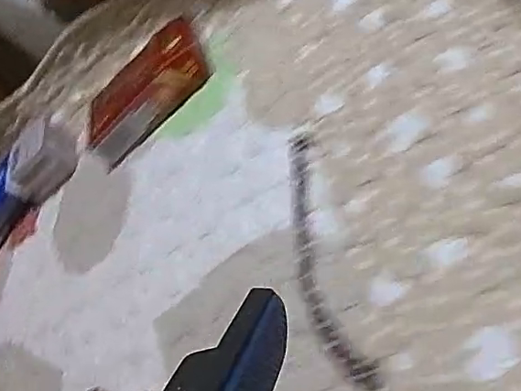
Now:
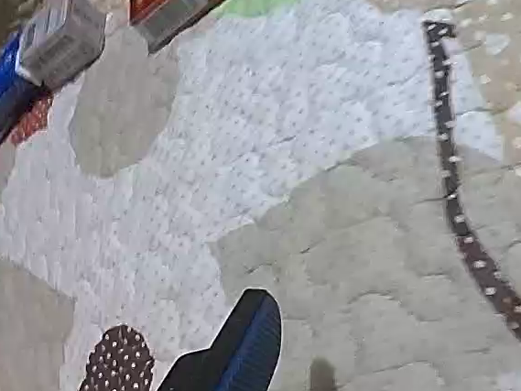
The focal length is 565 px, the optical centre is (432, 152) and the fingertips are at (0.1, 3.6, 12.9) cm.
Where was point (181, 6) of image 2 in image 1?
[129, 130]
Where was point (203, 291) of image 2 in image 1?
[148, 358]
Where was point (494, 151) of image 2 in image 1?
[336, 237]
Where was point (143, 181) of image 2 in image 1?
[107, 274]
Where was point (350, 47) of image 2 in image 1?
[243, 160]
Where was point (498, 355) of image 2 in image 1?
out of view
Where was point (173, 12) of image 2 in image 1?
[123, 135]
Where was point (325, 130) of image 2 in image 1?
[226, 228]
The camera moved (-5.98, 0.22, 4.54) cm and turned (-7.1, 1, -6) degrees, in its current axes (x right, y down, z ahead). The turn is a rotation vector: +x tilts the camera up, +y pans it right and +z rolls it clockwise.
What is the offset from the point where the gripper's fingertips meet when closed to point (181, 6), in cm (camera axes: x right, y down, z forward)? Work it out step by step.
Same point in image 1: (129, 130)
Lens distortion: too large to triangulate
Depth ≈ 24.2 cm
Right of the camera ≈ -11.8 cm
Down from the camera ≈ -6.9 cm
From the fingertips = (right, down, depth) - fingertips = (-11.8, -6.9, 24.2) - (0.1, 3.6, 12.9) = (-11.9, -10.5, 11.3) cm
Between the fingers? no
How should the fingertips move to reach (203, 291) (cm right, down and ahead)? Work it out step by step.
Same point in image 1: (148, 358)
Lens distortion: too large to triangulate
Depth ≈ 18.3 cm
Right of the camera ≈ -8.0 cm
Down from the camera ≈ 4.9 cm
From the fingertips = (right, down, depth) - fingertips = (-8.0, 4.9, 18.3) - (0.1, 3.6, 12.9) = (-8.1, 1.3, 5.4) cm
Between the fingers? no
